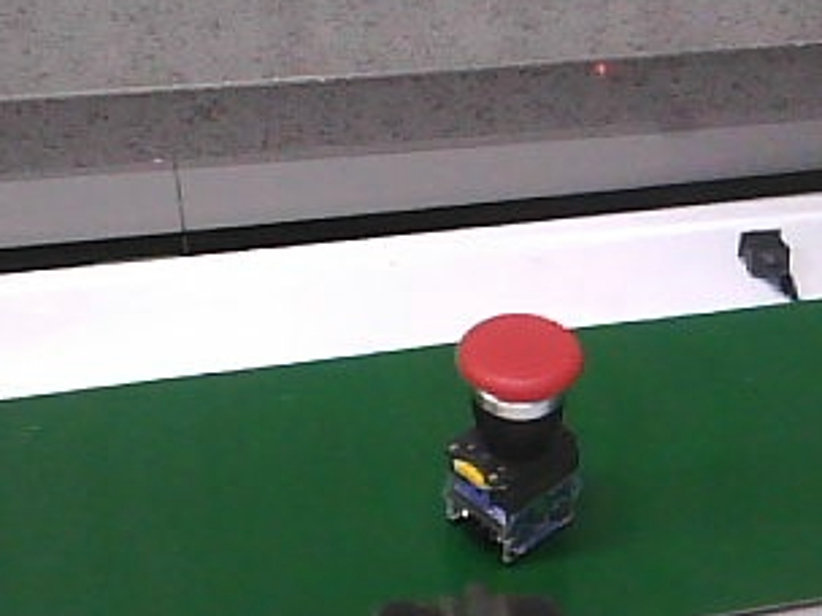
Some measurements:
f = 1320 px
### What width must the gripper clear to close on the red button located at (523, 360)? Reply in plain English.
The true width of the red button located at (523, 360) is 1.4 in.

